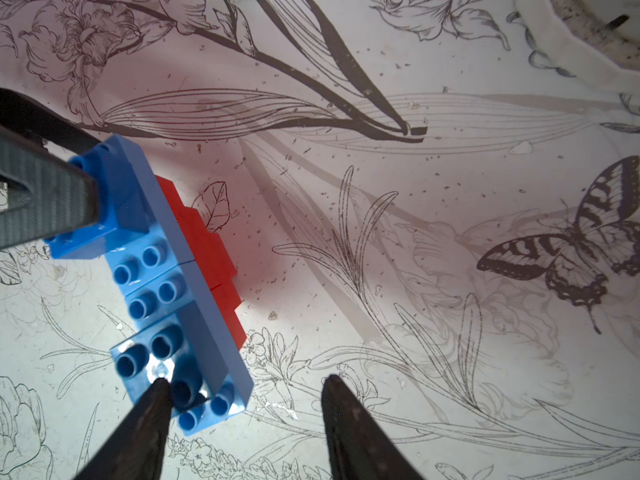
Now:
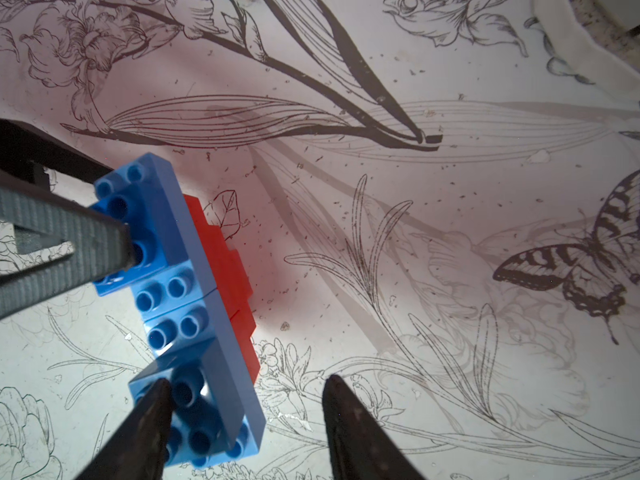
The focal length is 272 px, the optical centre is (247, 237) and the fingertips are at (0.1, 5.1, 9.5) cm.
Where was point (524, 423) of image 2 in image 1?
[509, 413]
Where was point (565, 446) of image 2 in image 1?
[549, 435]
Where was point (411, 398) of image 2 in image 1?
[396, 387]
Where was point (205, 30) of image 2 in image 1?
[197, 26]
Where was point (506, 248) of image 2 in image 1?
[490, 238]
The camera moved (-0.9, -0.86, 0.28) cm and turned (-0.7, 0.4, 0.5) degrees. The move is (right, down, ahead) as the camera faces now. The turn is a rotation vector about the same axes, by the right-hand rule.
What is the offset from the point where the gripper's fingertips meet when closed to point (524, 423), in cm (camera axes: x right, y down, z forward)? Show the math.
Match in image 1: (509, 413)
Lens distortion: small
Corrected for the turn = (509, 413) rotated by (0.7, -0.4, -0.5) degrees = (505, 405)
Shift in x = 505 - 524 = -19 px
Pixels from centre = 505 - 247 = 258 px
Depth = (focal length · move right - pixels from centre · move ahead) / shift = (272 · (-0.9) - 258 · 0.28) / (-19) = (-244.8 - 72.24) / (-19) = -317.04 / (-19) = 16.7 cm
Right of the camera ≈ 17.1 cm
Down from the camera ≈ 10.7 cm
From the fingertips = (right, down, depth) - fingertips = (17.1, 10.7, 16.7) - (0.1, 5.1, 9.5) = (17.0, 5.6, 7.2) cm
Between the fingers? no
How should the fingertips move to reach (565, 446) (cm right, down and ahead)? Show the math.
Match in image 1: (549, 435)
Lens distortion: small
Corrected for the turn = (549, 435) rotated by (0.7, -0.4, -0.5) degrees = (544, 426)
Shift in x = 544 - 565 = -21 px
Pixels from centre = 544 - 247 = 297 px
Depth = (focal length · move right - pixels from centre · move ahead) / shift = (272 · (-0.9) - 297 · 0.28) / (-21) = (-244.8 - 83.16) / (-21) = -327.96 / (-21) = 15.6 cm
Right of the camera ≈ 18.2 cm
Down from the camera ≈ 11.2 cm
From the fingertips = (right, down, depth) - fingertips = (18.2, 11.2, 15.6) - (0.1, 5.1, 9.5) = (18.1, 6.1, 6.1) cm
Between the fingers? no
